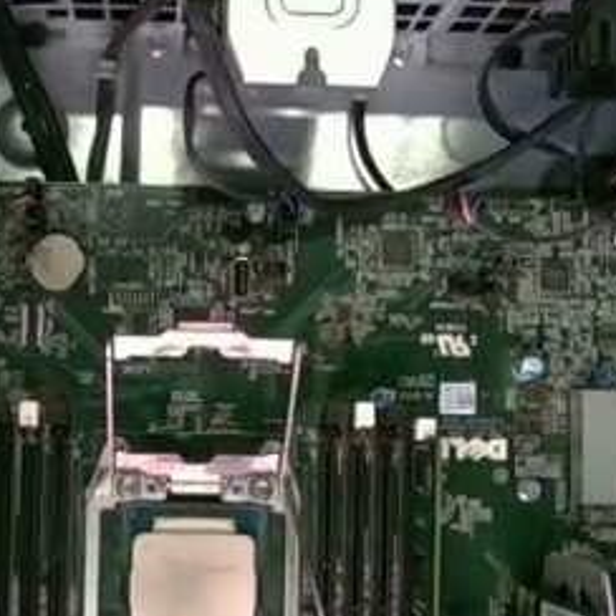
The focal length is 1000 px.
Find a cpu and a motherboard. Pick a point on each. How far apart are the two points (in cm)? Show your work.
Cpu: at (193, 586), depth: about 34.8 cm
Motherboard: at (516, 352), depth: about 36.4 cm
Difference in the image plane: about 14.3 cm
Depth difference = 36.4 - 34.8 = 1.6 cm
Straight-line distance = sqrt(difference in the image plane^2 + depth difference^2) = sqrt(14.3^2 + 1.6^2) = 14.4 cm
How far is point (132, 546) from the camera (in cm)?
35.4
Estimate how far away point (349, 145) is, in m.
0.38
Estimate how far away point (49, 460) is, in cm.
35.4
